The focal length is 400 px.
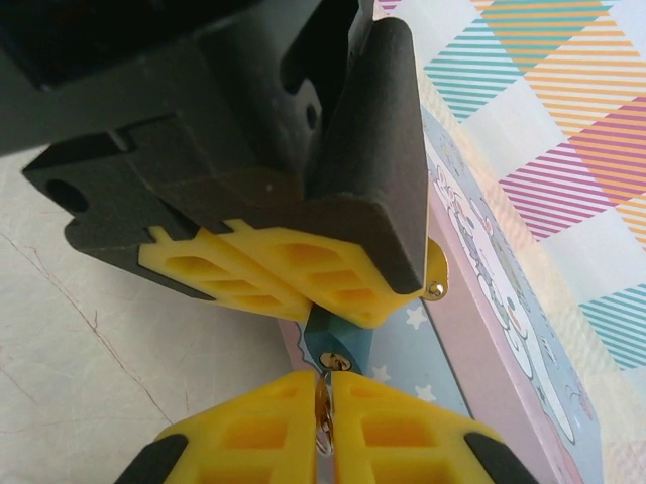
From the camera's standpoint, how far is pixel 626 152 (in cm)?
40.6

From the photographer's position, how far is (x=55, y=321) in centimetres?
14.0

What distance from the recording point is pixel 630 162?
40.5 centimetres

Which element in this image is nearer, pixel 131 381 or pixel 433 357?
pixel 433 357

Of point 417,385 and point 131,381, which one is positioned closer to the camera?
point 417,385

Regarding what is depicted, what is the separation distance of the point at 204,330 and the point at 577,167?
1.456ft

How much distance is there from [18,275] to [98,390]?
5.0 cm

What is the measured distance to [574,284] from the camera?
18.37 inches

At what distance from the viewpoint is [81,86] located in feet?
0.125

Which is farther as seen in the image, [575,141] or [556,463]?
[575,141]

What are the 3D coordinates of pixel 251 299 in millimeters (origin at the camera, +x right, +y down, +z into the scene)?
(-16, 14, 95)

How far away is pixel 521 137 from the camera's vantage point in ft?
1.511

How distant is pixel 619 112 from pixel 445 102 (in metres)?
0.182

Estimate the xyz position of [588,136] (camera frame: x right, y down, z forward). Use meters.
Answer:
(0.290, -0.115, 0.421)

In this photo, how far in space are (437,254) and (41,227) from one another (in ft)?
0.481

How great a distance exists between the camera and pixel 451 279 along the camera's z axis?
123 millimetres

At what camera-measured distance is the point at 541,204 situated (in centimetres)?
46.6
